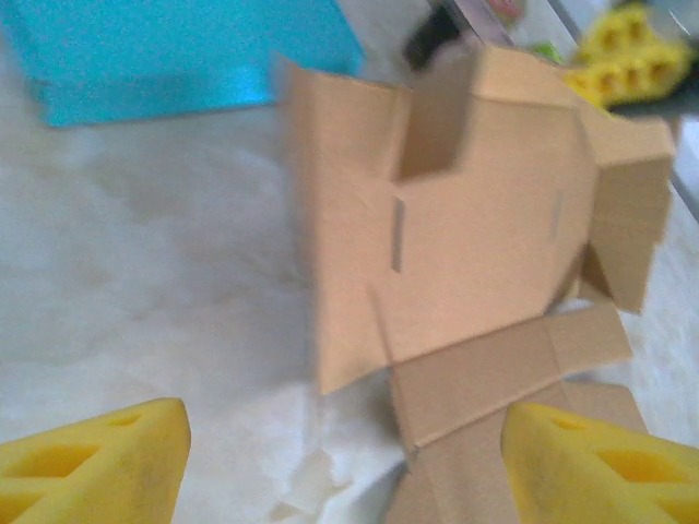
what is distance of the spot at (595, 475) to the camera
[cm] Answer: 6.2 centimetres
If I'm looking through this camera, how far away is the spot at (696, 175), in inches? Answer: 22.7 inches
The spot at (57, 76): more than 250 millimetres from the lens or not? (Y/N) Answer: N
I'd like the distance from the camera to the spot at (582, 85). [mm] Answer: 212 millimetres
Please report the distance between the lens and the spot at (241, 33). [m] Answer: 0.249 metres
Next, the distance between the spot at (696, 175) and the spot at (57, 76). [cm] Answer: 72.3 centimetres
